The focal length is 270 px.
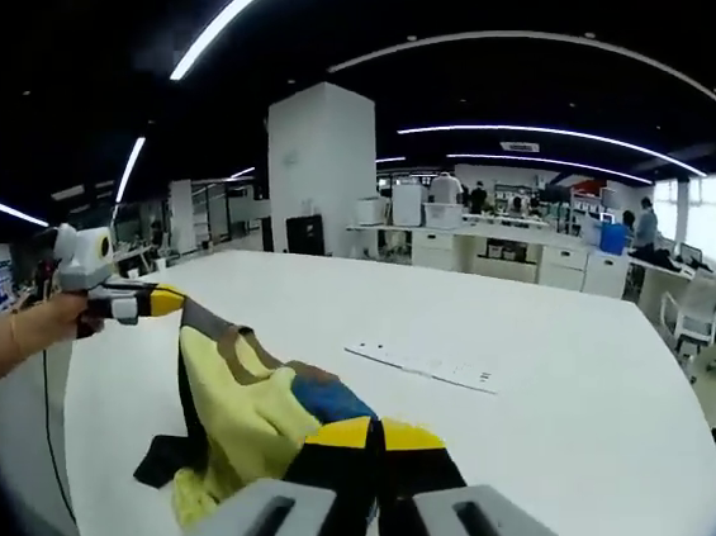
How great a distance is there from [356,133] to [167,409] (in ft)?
10.972

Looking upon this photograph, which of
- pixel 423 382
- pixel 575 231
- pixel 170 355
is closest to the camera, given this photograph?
pixel 423 382

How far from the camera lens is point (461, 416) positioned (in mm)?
291

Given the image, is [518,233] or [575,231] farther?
[575,231]

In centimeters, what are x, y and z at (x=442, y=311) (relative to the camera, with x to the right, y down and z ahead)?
(20.7, 10.3, 62.2)

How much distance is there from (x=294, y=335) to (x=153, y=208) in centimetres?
595.9

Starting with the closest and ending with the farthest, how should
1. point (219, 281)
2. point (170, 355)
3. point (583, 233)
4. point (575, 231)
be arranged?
point (170, 355)
point (219, 281)
point (583, 233)
point (575, 231)

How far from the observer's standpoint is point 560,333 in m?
0.453

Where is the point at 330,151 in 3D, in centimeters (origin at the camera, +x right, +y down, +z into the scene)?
(-31.5, -129.9, 275.7)

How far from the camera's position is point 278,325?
1.950 feet

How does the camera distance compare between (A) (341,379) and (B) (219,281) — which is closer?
(A) (341,379)

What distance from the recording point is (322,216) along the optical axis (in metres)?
2.791

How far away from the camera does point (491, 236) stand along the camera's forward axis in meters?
1.980

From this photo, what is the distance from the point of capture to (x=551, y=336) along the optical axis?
449 mm

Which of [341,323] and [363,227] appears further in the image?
[363,227]

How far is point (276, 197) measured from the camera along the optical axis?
3099 mm

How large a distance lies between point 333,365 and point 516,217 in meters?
5.408

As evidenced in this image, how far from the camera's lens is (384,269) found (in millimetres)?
1028

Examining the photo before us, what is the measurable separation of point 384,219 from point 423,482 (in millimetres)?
2622

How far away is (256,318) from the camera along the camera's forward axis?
632 millimetres

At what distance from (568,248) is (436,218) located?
114.6 centimetres

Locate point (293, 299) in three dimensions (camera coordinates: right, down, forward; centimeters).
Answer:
(-18.7, 9.0, 75.2)

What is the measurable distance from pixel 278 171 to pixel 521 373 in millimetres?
3240
